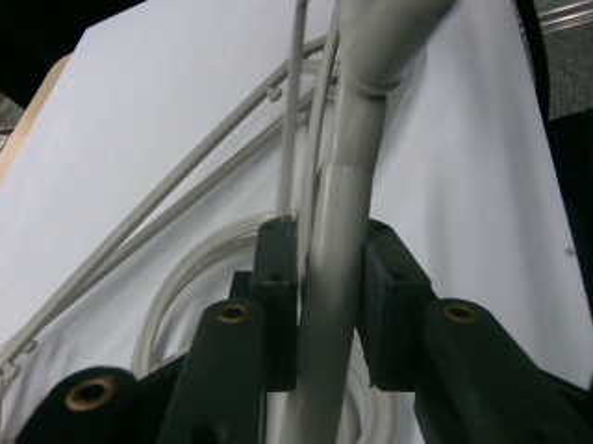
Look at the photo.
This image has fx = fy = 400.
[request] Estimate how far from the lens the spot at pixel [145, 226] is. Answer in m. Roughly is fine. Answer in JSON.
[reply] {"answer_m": 0.28}
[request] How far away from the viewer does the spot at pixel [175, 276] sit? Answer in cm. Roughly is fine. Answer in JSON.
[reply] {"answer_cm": 23}
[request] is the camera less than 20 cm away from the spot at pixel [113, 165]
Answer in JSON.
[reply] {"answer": false}
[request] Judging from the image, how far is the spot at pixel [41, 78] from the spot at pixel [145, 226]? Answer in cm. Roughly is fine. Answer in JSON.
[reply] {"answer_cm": 125}
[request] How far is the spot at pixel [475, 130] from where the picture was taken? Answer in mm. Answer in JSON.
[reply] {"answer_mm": 218}
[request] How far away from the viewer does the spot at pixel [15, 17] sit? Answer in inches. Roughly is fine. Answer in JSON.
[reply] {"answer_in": 41}
